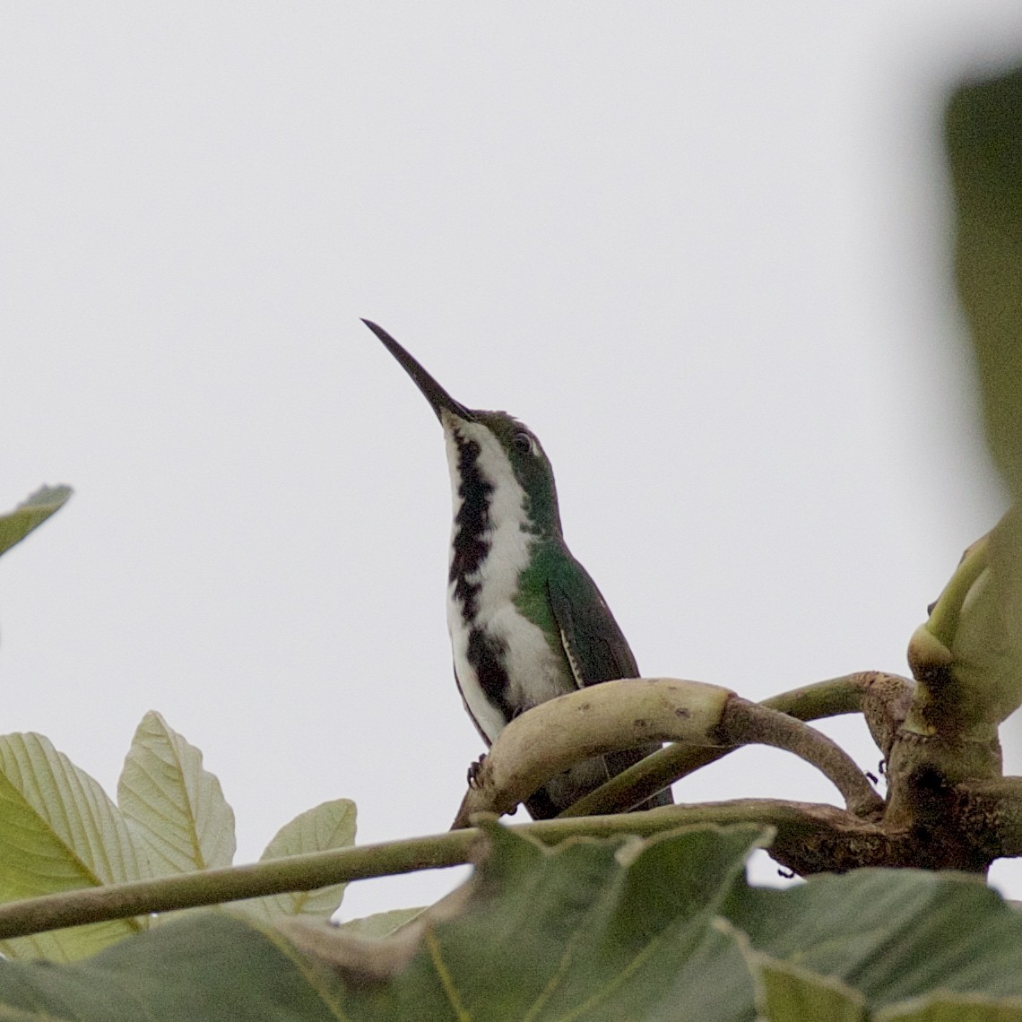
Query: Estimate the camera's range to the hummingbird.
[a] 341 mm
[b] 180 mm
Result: [a] 341 mm
